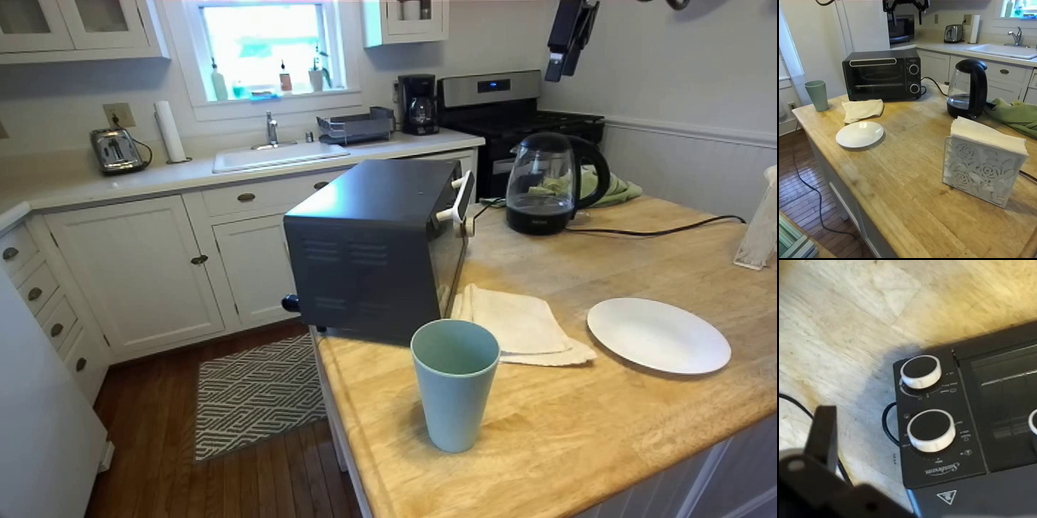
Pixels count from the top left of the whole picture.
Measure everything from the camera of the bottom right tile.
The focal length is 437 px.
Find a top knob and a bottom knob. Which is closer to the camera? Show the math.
Top knob: at (931, 431), depth ≈ 40.9 cm
Bottom knob: at (921, 370), depth ≈ 47.6 cm
Depths: 40.9 < 47.6
Answer: top knob
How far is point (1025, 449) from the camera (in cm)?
36.5
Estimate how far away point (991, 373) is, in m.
0.452
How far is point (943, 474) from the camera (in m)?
0.378
